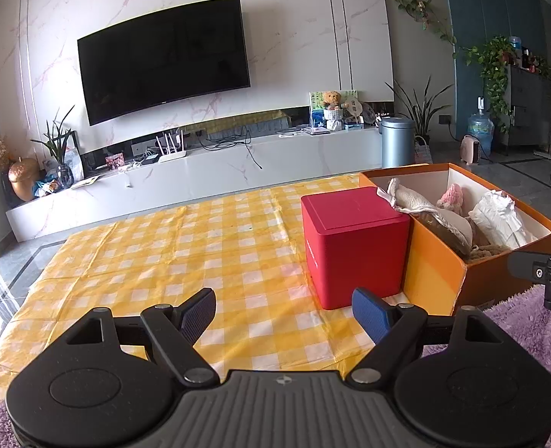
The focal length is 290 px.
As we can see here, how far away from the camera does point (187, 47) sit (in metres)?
1.547

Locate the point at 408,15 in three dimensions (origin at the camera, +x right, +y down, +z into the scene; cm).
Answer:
(110.8, -176.3, 171.8)

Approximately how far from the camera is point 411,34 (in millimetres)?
1804

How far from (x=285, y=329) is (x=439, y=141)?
103.59 inches

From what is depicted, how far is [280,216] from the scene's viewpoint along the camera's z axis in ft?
1.978

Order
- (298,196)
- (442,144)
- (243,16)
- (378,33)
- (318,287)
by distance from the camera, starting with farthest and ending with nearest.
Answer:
(442,144)
(378,33)
(243,16)
(298,196)
(318,287)

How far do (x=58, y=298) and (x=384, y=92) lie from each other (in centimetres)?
236.7

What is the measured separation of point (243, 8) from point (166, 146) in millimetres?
1137

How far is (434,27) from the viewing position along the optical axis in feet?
5.819

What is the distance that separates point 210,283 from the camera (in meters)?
0.429

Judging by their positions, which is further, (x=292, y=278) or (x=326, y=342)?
(x=292, y=278)

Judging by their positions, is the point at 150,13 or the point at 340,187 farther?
the point at 150,13

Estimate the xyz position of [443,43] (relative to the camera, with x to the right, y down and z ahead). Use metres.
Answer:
(1.499, -1.634, 1.848)

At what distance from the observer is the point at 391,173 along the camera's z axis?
0.472m

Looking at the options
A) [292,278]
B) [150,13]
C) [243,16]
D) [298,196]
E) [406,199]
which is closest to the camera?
[406,199]

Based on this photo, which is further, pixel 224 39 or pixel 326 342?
pixel 224 39

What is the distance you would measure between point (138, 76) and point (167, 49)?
269 mm

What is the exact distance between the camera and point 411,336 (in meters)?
0.074

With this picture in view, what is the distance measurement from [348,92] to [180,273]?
1965 mm

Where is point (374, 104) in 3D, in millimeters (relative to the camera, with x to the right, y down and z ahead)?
(781, -955, 2030)

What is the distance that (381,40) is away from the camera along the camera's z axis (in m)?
1.793

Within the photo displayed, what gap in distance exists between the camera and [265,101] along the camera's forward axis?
75.04 inches

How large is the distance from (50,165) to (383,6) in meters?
2.958
